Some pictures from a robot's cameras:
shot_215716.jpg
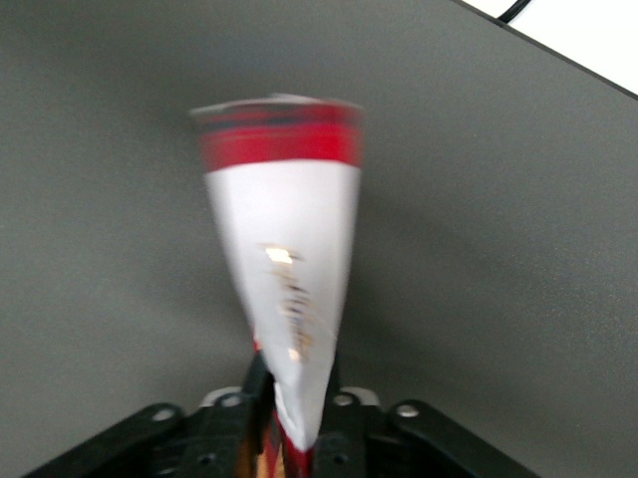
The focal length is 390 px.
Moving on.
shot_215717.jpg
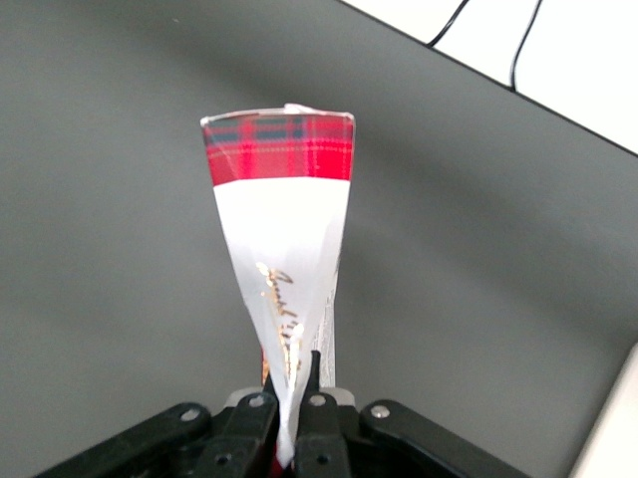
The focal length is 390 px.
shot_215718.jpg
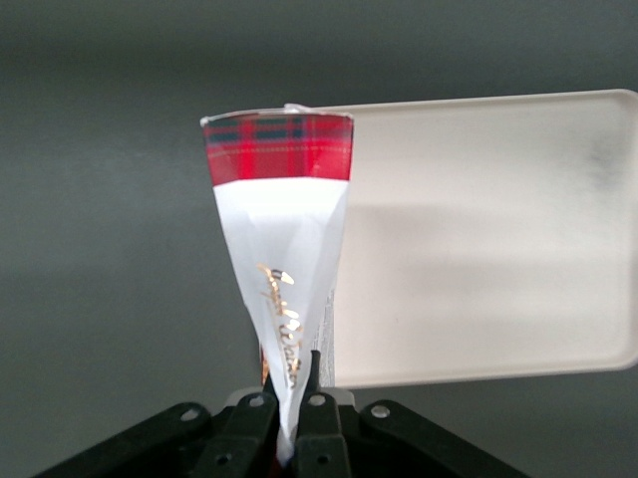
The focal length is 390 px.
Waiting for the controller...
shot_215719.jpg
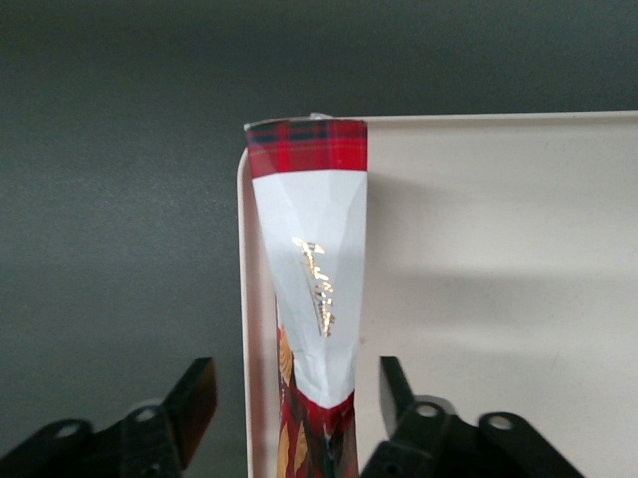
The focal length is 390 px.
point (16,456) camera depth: 9.4 cm
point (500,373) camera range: 23.2 cm
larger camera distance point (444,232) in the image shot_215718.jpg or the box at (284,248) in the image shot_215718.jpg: point (444,232) in the image shot_215718.jpg
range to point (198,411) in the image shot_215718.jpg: 11.0 cm
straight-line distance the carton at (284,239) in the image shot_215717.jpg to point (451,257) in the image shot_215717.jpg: 36.2 cm
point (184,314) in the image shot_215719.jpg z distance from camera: 23.2 cm
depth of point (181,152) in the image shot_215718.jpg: 36.1 cm
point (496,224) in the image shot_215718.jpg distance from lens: 36.6 cm
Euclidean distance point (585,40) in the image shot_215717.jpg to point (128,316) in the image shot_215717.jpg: 58.5 cm
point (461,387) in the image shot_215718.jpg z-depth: 38.3 cm
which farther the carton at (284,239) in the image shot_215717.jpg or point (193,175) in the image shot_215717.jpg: point (193,175) in the image shot_215717.jpg
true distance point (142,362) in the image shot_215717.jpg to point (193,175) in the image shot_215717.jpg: 22.3 cm
